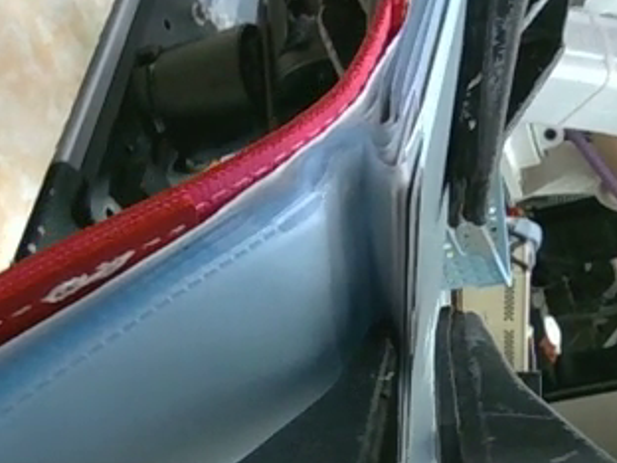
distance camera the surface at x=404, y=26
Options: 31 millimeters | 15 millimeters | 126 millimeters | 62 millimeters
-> 126 millimeters
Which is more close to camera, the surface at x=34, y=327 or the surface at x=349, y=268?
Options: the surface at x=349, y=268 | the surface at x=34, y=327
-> the surface at x=34, y=327
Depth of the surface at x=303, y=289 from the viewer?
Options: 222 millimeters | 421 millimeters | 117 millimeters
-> 117 millimeters
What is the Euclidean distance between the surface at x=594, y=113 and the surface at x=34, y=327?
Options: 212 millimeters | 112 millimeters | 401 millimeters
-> 401 millimeters
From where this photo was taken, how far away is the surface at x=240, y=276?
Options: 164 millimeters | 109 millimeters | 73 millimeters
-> 109 millimeters
